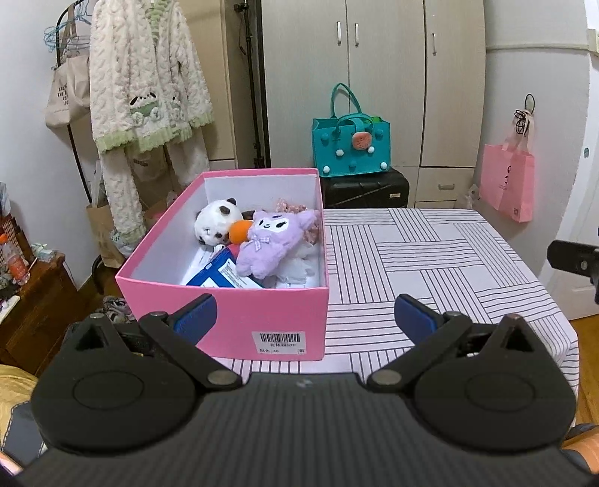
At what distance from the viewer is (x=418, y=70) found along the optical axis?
0.953m

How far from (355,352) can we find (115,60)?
90.1cm

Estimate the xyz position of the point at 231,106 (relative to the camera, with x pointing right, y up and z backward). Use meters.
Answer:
(-0.304, 0.545, -1.105)

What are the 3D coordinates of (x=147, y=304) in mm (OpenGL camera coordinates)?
(-146, -68, -229)

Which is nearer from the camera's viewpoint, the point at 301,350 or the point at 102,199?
the point at 301,350

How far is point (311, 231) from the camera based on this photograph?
1.223 ft

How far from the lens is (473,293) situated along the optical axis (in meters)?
0.330

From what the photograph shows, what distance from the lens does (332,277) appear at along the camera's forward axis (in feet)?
1.244

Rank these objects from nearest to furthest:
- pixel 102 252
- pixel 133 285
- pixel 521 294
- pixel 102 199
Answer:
pixel 133 285 < pixel 521 294 < pixel 102 199 < pixel 102 252

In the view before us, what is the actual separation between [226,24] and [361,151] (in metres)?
0.806

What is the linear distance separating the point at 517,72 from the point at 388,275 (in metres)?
1.106

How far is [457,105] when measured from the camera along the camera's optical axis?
3.360 feet

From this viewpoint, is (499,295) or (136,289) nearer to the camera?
(136,289)

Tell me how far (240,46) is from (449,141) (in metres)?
1.071

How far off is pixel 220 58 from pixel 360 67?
581 mm

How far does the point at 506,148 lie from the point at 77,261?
6.602 ft

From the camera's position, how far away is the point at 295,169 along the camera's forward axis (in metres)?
0.439

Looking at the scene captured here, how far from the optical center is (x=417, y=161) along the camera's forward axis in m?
1.172

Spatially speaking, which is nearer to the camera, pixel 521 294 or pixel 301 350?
pixel 301 350

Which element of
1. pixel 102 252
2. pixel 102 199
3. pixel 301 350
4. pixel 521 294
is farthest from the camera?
pixel 102 252

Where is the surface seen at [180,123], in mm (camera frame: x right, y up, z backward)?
(-458, 410, -931)

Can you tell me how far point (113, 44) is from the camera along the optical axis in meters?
0.532

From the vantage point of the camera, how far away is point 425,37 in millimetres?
871
